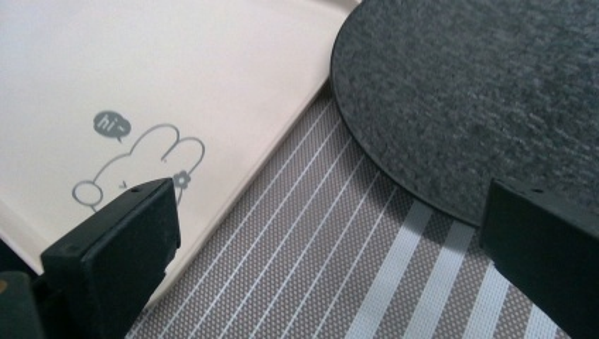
(1) I'd like the distance from the camera to the surface at (334, 225). Use cm. Digits only.
Solution: 17.4
(2) Could you estimate how far the surface at (468, 79) is from the camera in cm? Digits only.
Solution: 19.6
(3) the depth at the surface at (180, 51) in cm? Digits only.
Solution: 24.3
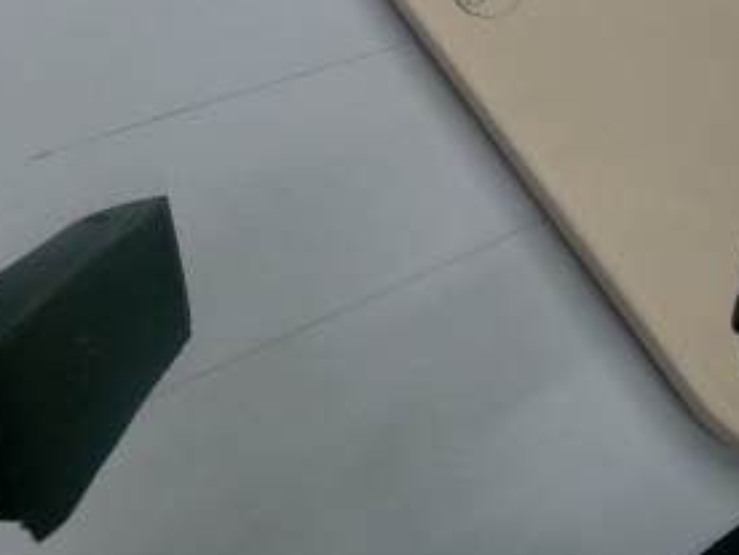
(4) I'd like the distance from the camera to the surface at (236, 30). Use cm. Digits only.
Solution: 21.8
(5) Could you estimate how far the surface at (619, 312) is from the camera in cm? Digits only.
Solution: 17.6
(6) the depth at the surface at (710, 422) in cm? Digits only.
Solution: 15.8
